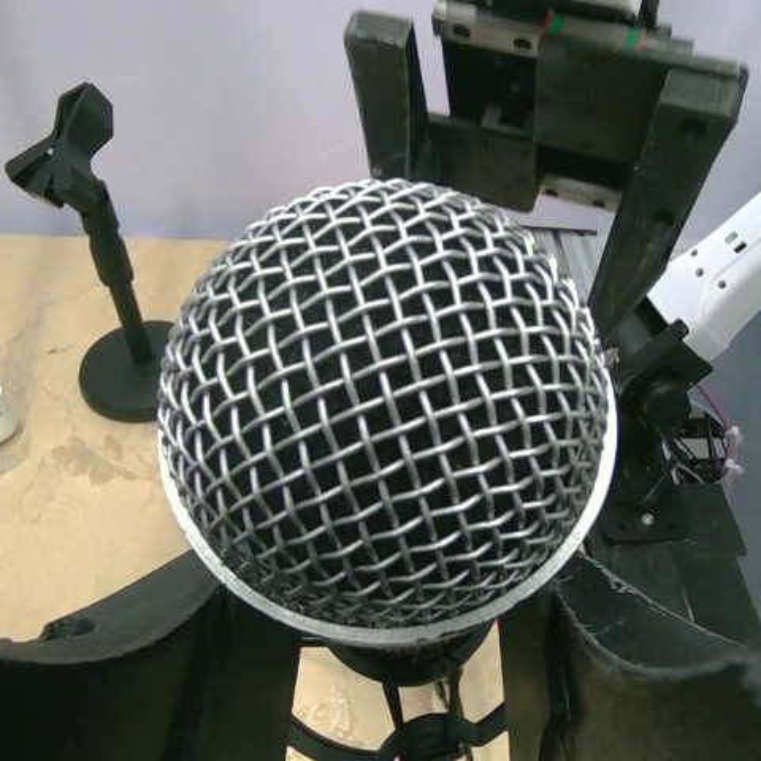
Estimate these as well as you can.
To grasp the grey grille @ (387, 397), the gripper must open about 5.5 cm.
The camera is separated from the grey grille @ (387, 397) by 7.3 cm.
